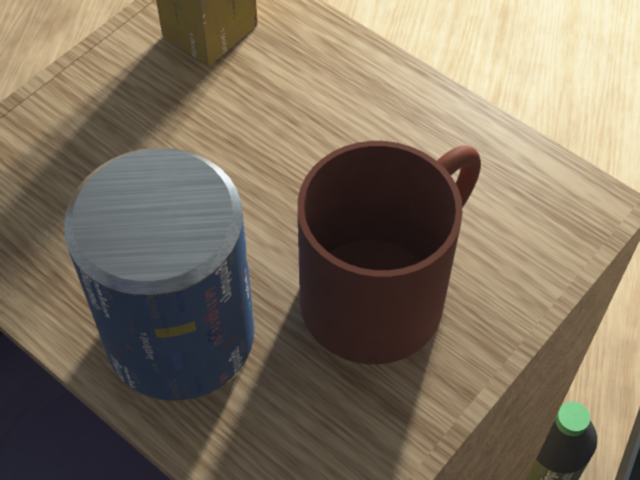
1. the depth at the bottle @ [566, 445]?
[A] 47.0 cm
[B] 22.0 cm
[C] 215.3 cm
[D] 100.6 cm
[D]
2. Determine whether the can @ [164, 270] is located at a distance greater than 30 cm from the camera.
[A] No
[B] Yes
[B]
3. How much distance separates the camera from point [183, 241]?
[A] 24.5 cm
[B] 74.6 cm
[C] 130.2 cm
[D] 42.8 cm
[D]
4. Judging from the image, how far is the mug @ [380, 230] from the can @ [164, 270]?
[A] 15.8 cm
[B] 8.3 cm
[A]
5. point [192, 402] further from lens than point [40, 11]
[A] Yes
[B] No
[B]
